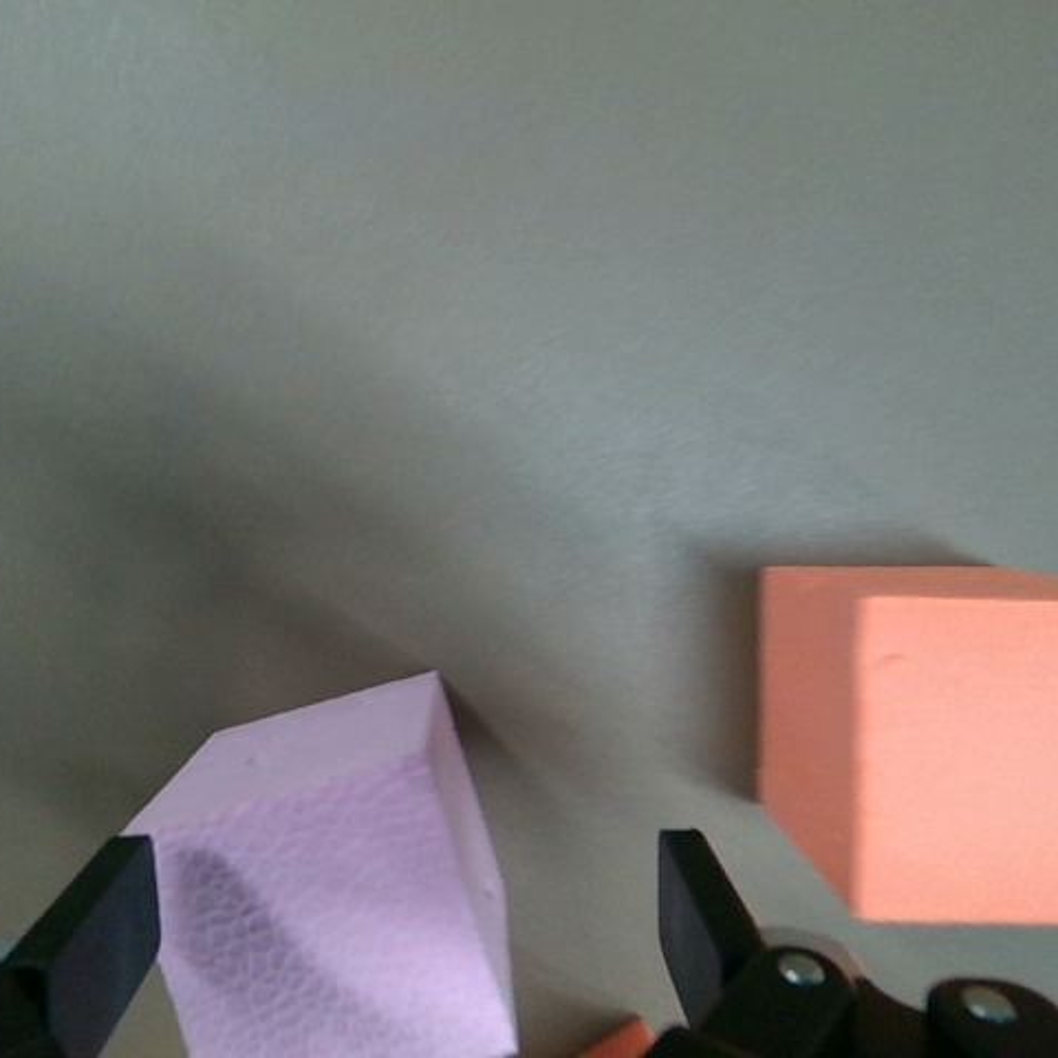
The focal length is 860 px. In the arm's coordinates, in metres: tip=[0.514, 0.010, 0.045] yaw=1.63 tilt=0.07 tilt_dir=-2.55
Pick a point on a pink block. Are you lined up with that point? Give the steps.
Pink block: at (340, 895)
Spot straight below the gripper: (409, 843)
Error right in the picture ~ -0.010 m
Error up in the picture ~ 0.000 m
Picture right, in the arm's axes = (cos(yaw), sin(yaw)) = (cos(1.63), sin(1.63)) = (-0.059, 0.998)
Picture up, in the arm's axes = (-sin(yaw), cos(yaw)) = (-0.998, -0.059)
Move = error right * picture right + error up * picture up = -0.010 * (-0.059, 0.998) + 0.000 * (-0.998, -0.059) = (0.001, -0.010) m
Target = tip + move = (0.514, 0.010) + (0.001, -0.010) = (0.515, 0.000) m
Length of the move = sqrt(0.001**2 + (-0.010)**2) = 0.010 m
Lined up (within 0.02 m)? 0.010 < 0.02, so yes
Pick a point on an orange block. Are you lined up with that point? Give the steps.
Orange block: at (968, 739)
Spot straight below the gripper: (409, 843)
Error right in the picture ~ 0.099 m
Error up in the picture ~ 0.022 m
Picture right, in the arm's axes = (cos(yaw), sin(yaw)) = (cos(1.63), sin(1.63)) = (-0.059, 0.998)
Picture up, in the arm's axes = (-sin(yaw), cos(yaw)) = (-0.998, -0.059)
Move = error right * picture right + error up * picture up = 0.099 * (-0.059, 0.998) + 0.022 * (-0.998, -0.059) = (-0.028, 0.098) m
Target = tip + move = (0.514, 0.010) + (-0.028, 0.098) = (0.486, 0.108) m
Length of the move = sqrt((-0.028)**2 + 0.098**2) = 0.102 m
Lined up (within 0.02 m)? 0.102 >= 0.02, so no
